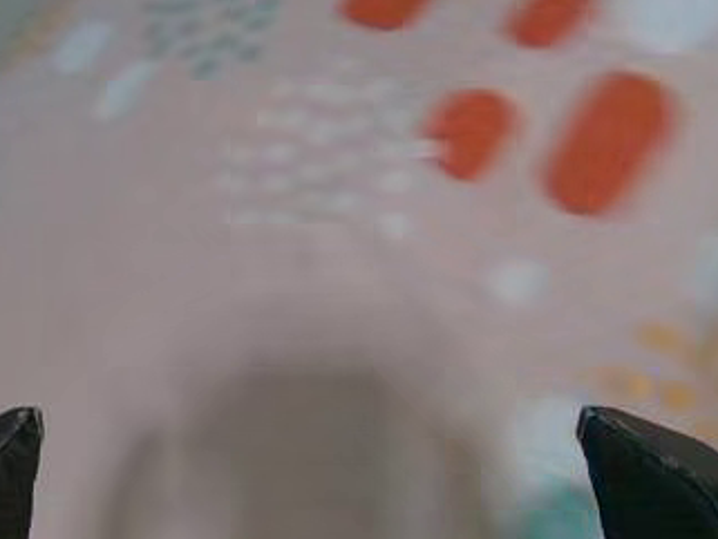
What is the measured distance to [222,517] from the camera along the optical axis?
0.738 ft

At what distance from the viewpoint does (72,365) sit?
25.2 centimetres

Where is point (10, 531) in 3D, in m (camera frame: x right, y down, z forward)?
(-0.039, 0.029, 0.096)

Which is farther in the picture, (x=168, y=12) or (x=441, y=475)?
(x=168, y=12)

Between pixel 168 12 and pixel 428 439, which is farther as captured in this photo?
pixel 168 12

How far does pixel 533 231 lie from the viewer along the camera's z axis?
9.89 inches

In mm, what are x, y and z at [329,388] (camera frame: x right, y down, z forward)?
(-8, 31, 236)

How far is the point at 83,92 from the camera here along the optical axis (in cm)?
32.0

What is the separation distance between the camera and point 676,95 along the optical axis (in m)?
0.268

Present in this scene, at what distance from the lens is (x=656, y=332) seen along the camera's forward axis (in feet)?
0.820

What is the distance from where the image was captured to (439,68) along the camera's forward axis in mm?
276

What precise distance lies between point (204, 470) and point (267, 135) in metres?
0.106

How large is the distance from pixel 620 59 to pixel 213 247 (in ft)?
0.415

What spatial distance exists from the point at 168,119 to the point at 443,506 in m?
0.153

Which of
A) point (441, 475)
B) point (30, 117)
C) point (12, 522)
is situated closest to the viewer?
point (12, 522)

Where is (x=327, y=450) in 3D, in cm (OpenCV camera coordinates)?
(-0.8, 4.6, 23.0)

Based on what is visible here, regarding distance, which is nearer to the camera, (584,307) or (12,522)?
(12,522)

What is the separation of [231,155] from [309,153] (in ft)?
0.084

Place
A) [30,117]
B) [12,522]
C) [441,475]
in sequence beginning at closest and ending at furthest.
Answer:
1. [12,522]
2. [441,475]
3. [30,117]

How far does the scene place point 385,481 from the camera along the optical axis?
0.747ft

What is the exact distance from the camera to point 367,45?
0.286 metres

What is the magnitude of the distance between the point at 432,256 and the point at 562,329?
0.039m

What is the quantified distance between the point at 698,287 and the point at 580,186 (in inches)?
1.61
